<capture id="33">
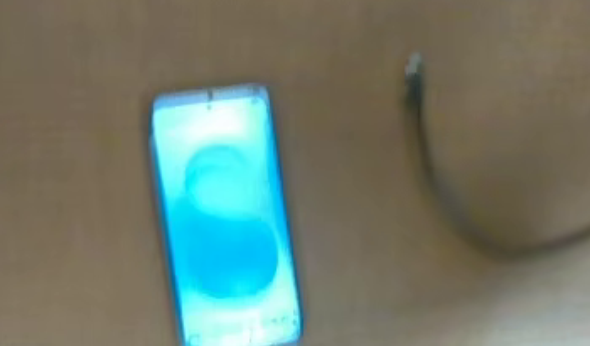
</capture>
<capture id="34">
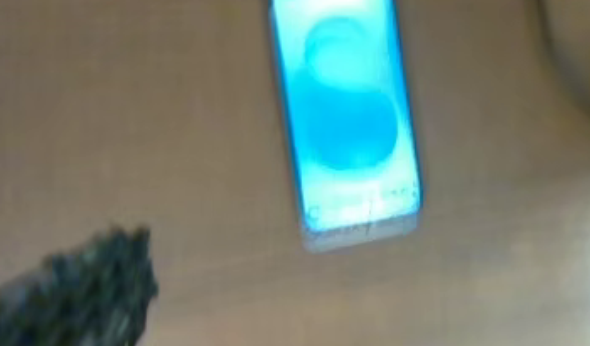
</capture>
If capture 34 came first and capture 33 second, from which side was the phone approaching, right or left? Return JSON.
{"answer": "right"}
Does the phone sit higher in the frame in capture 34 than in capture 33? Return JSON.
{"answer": "yes"}
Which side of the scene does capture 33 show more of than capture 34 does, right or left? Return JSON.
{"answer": "right"}
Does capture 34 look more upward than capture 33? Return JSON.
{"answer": "no"}
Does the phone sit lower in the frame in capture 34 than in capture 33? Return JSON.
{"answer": "no"}
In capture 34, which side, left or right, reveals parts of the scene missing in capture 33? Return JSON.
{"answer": "left"}
